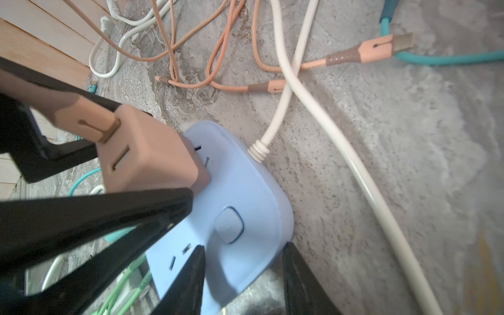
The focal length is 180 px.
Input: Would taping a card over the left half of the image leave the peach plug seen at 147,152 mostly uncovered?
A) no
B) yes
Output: A) no
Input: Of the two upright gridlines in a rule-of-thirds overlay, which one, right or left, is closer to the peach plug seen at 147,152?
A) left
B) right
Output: A) left
